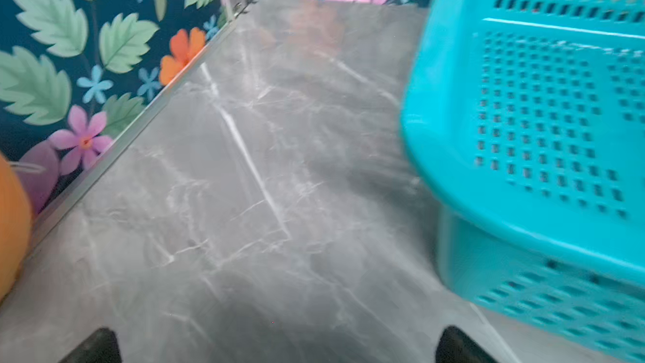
Relative to the gripper, the blue basket near (585, 109) is on the right.
The up/down offset of the blue basket near (585, 109) from the tool axis, in the gripper's own frame, is 1.1 cm up.
Only counting the approach direction, the blue basket near (585, 109) is forward of the fingertip plane by 16.7 cm.
